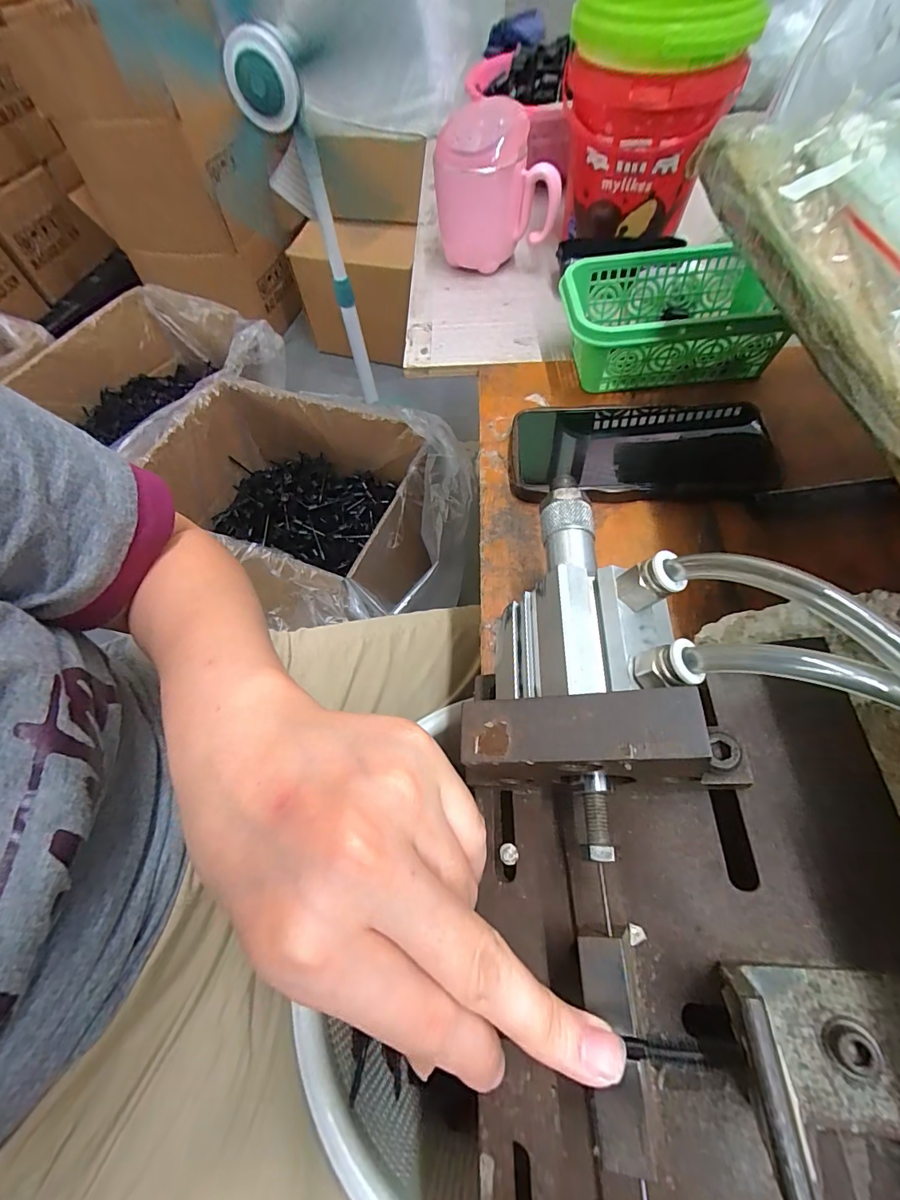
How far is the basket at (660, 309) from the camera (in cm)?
33.9
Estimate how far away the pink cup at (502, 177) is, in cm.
40.9
